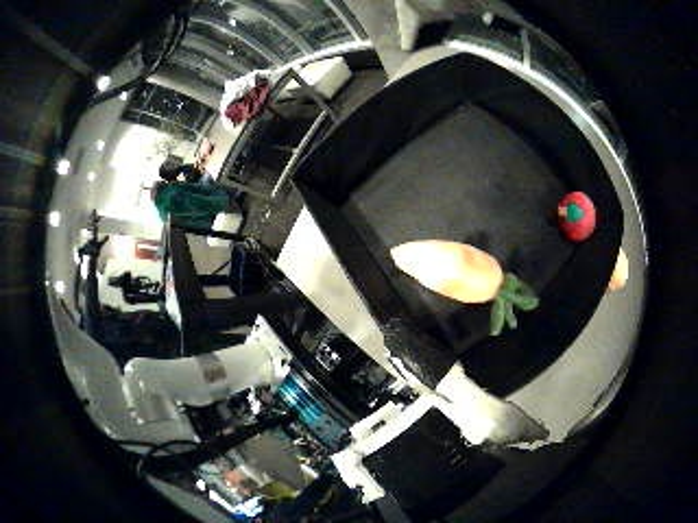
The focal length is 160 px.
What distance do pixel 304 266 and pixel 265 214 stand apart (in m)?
1.419

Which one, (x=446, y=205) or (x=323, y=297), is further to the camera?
(x=323, y=297)

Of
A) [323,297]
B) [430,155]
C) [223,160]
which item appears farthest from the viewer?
[223,160]

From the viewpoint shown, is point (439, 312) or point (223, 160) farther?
point (223, 160)

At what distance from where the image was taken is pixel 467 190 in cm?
22.3

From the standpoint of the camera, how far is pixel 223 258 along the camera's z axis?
1.825 meters

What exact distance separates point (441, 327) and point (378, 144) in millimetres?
325

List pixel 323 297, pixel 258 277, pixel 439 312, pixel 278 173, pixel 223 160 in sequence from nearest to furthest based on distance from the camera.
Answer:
pixel 439 312 < pixel 323 297 < pixel 223 160 < pixel 258 277 < pixel 278 173

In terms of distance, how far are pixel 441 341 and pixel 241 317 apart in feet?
1.987

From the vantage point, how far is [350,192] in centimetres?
31.9

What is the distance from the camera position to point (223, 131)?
3.408 ft

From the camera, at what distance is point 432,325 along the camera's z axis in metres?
0.235

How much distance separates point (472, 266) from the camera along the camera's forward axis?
130 millimetres

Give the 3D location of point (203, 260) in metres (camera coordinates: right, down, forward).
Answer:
(-2.327, 0.038, 2.139)

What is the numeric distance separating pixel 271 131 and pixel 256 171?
60.5 cm

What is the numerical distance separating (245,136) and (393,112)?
3.676ft

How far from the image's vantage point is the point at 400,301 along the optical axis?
0.821 feet

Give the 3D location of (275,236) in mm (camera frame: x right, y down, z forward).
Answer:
(-634, -195, 1397)

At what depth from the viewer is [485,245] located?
8.20 inches

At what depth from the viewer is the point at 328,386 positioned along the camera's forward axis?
0.274 m

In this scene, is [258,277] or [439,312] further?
[258,277]

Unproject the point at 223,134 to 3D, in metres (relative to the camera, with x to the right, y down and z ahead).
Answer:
(-1.113, -1.126, 1.010)

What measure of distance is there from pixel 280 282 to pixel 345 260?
38.68 inches
